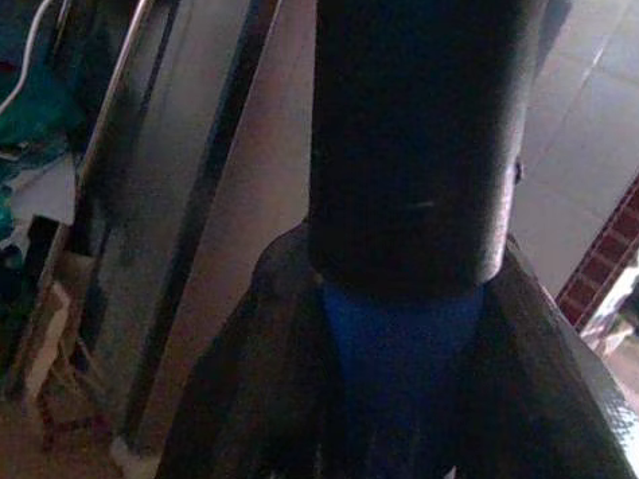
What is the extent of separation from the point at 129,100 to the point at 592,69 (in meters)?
0.856

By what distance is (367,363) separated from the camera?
0.222 feet

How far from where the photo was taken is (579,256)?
1.031m

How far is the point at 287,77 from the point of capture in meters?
0.736

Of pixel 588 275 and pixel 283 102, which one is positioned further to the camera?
pixel 588 275

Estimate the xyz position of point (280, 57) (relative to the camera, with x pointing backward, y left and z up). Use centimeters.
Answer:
(-71.4, 5.0, 24.0)

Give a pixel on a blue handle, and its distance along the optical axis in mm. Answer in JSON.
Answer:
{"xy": [398, 349], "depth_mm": 66}

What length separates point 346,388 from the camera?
0.232ft

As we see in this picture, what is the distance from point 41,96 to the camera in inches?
36.35

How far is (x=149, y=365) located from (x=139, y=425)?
0.116m

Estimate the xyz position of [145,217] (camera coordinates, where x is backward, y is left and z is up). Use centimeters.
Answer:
(-89.3, 27.6, 3.6)

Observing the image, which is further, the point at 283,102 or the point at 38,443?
the point at 38,443

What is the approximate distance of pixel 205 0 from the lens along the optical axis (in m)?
0.771

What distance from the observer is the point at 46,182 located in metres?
0.844

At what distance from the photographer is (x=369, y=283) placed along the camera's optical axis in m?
0.063

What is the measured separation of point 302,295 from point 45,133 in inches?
38.28

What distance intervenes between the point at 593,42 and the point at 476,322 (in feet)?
3.775

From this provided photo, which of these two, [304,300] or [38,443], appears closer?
[304,300]
